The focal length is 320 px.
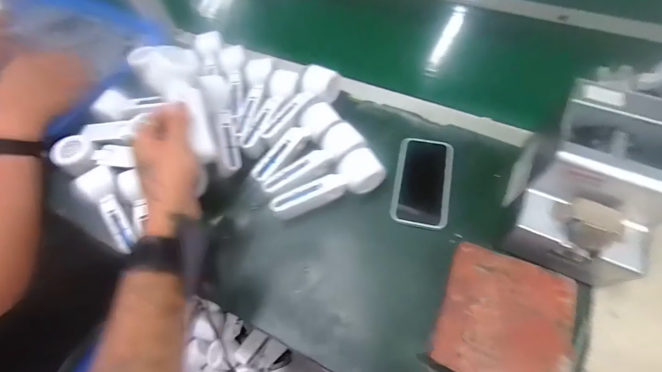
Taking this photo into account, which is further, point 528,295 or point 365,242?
point 365,242

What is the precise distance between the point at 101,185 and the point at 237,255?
0.229 m

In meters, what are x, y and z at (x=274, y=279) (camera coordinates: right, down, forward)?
(-0.077, 0.128, 0.431)

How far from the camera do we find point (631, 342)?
0.367 meters

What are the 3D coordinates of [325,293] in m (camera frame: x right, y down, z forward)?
(-0.007, 0.141, 0.416)

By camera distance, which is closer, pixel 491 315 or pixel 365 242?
pixel 491 315

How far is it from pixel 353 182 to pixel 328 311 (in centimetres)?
17.7

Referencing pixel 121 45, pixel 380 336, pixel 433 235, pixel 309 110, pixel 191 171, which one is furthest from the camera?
pixel 121 45

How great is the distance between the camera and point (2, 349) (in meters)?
0.671

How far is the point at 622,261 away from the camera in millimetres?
335

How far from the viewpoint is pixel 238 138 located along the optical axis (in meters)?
0.504

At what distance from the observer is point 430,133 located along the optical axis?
516mm

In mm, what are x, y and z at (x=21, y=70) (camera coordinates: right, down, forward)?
(-499, -186, 511)

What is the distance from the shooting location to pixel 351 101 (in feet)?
1.853

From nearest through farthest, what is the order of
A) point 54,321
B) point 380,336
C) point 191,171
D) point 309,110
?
point 191,171 < point 380,336 < point 309,110 < point 54,321

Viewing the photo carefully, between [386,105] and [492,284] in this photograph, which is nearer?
[492,284]

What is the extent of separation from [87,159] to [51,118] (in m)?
0.126

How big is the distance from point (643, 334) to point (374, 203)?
346 mm

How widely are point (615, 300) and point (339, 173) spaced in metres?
0.378

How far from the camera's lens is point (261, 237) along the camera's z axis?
46.1 centimetres

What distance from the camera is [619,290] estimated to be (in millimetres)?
387

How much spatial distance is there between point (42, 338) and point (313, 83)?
2.922 feet

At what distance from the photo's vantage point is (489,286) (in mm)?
368
